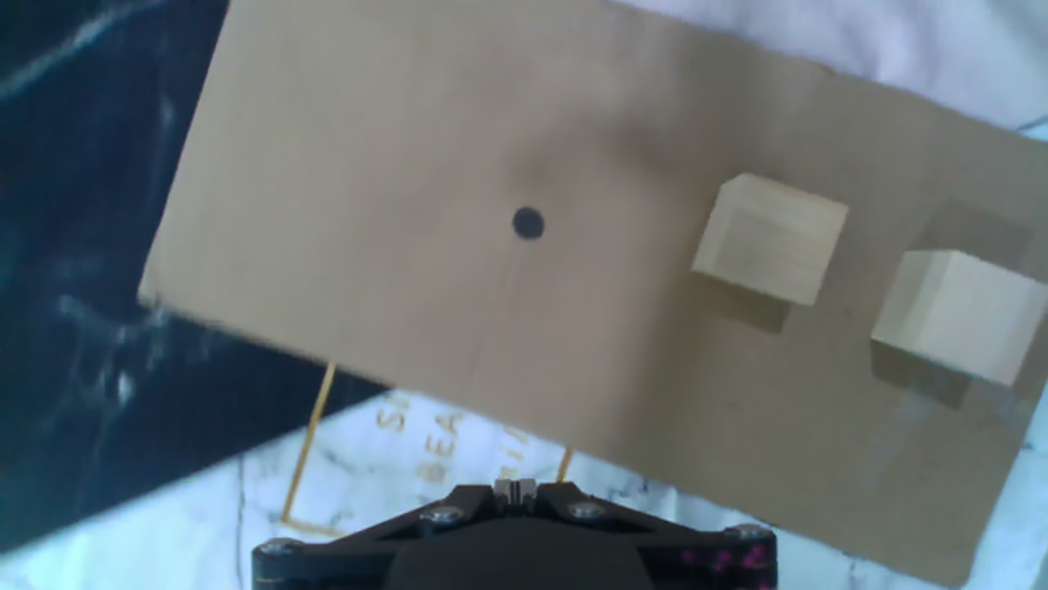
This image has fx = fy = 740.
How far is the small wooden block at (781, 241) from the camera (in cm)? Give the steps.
Actual size ≈ 7.2 cm
Edge pixels: (711, 218), (829, 257)
Size in pixels = √((829 - 711)² + (257 - 218)²) = 124 px
Depth = focal length × actual size / size in pixels = 740 × 7.2 / 124 = 43.0 cm
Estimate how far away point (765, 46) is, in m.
0.476
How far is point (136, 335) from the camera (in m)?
0.494
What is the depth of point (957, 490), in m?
0.484
